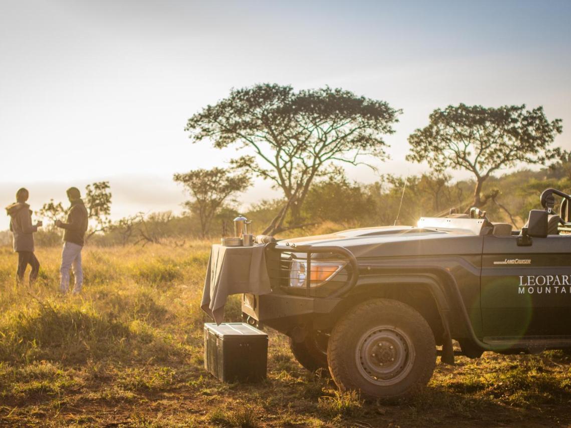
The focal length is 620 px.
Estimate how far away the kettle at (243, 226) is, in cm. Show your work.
Edge pixels: (241, 215), (241, 237)
Actual span ~ 19.4 cm
Apparent span = 237 - 215 = 22 px
Distance from the camera = focal length * actual span / apparent span = 620 * 19.4 / 22 = 546.7 cm
